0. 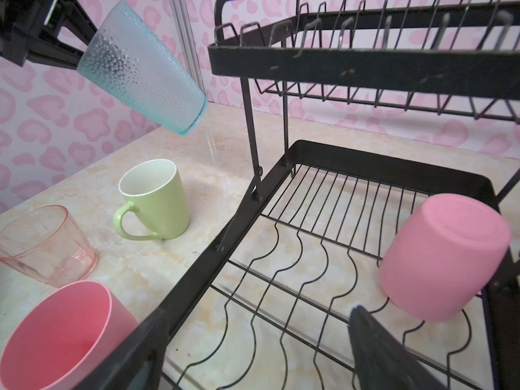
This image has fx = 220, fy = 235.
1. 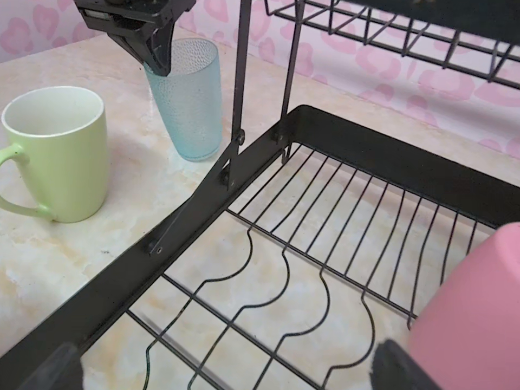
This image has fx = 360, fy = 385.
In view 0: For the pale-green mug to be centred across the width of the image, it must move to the right.
